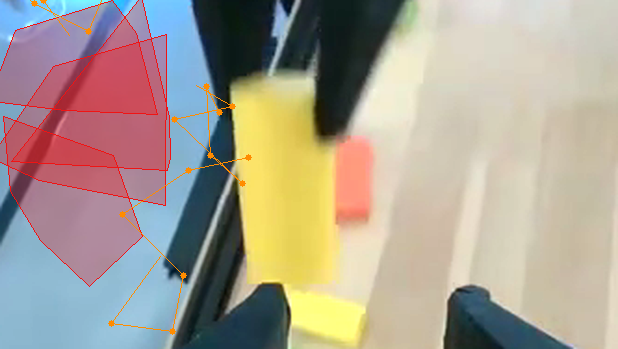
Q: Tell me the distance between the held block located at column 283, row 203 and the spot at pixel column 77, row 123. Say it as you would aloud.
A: One hundred eighty-two centimetres
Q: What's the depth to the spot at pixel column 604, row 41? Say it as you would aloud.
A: Forty-five centimetres
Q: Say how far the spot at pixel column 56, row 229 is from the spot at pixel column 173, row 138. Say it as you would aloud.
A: Forty centimetres
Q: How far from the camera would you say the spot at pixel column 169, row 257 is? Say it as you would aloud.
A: Ninety-one centimetres
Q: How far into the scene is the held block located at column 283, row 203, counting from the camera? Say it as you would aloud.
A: Eighteen centimetres
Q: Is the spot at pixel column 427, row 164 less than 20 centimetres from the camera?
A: No
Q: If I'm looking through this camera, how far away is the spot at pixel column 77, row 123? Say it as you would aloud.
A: One hundred eighty-five centimetres
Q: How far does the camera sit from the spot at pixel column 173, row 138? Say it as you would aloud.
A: One hundred sixty-eight centimetres
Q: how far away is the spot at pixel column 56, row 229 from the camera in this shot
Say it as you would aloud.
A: One hundred sixty-three centimetres
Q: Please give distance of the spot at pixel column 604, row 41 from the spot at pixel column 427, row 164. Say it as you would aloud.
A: Sixteen centimetres
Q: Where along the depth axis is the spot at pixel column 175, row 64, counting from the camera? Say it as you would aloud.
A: One hundred eighty-six centimetres
